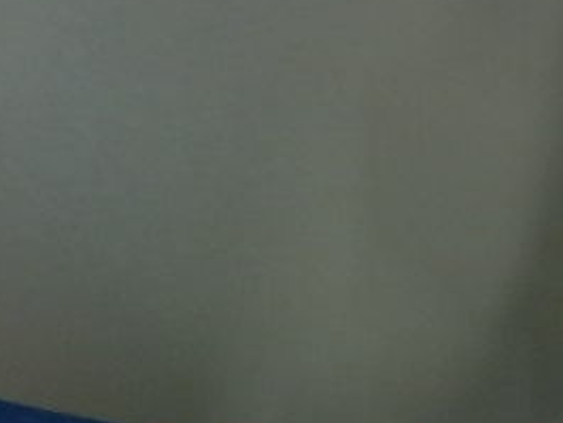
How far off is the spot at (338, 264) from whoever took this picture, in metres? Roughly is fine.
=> 0.18 m, roughly.
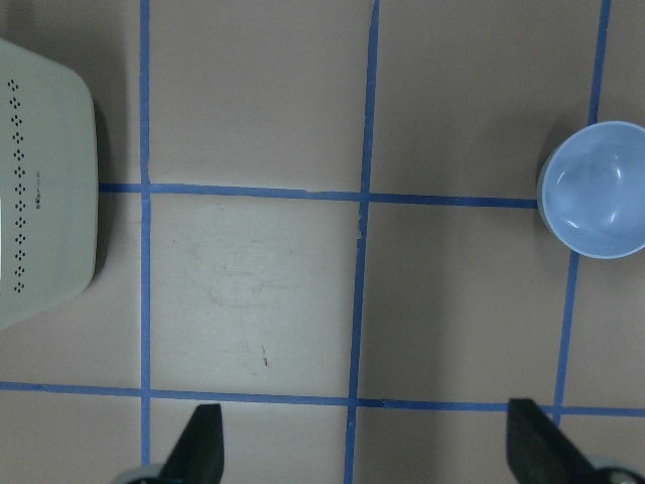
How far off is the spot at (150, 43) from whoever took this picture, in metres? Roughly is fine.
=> 0.49 m, roughly.
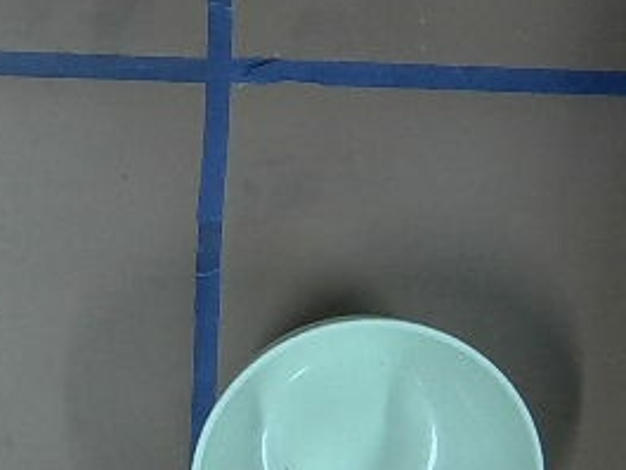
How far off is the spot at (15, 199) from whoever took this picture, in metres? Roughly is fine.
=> 0.44 m, roughly.
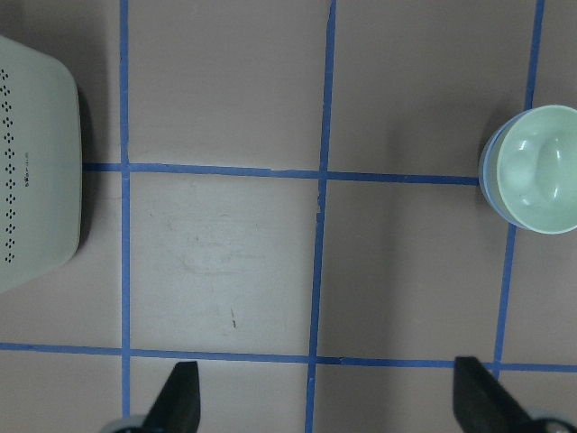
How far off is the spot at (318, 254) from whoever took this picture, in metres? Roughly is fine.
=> 0.52 m, roughly.
